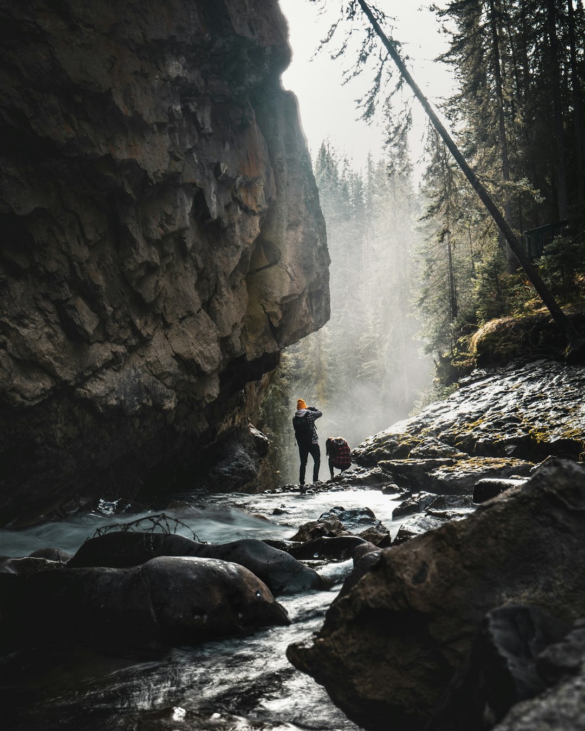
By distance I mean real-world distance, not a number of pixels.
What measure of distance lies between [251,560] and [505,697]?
399cm

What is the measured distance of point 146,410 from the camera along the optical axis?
10.2 m

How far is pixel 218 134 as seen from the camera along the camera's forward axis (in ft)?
38.9

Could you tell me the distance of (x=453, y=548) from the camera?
7.74ft

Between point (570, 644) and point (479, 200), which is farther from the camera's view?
point (479, 200)

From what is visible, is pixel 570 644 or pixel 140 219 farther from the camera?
pixel 140 219

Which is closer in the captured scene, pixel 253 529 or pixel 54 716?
pixel 54 716

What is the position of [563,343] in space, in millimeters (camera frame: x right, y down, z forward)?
(7202, -583, 13953)

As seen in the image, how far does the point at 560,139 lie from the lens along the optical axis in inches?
853

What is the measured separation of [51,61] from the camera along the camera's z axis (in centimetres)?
717

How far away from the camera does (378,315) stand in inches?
2168

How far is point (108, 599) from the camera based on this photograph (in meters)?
4.03

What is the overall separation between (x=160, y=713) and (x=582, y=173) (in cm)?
2506

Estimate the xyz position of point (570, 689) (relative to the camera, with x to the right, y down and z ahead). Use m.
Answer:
(0.65, 0.75, 1.22)

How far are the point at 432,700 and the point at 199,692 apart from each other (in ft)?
4.80

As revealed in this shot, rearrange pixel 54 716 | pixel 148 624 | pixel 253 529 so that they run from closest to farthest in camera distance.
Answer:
pixel 54 716
pixel 148 624
pixel 253 529

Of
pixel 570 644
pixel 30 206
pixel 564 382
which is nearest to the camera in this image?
pixel 570 644

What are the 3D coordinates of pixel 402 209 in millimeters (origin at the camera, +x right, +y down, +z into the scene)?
(12534, -17769, 59719)

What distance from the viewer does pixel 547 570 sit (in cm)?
217

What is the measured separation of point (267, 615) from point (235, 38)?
10.9 meters

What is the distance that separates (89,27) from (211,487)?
11.9 meters

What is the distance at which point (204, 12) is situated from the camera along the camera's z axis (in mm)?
10414

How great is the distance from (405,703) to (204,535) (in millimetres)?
6201
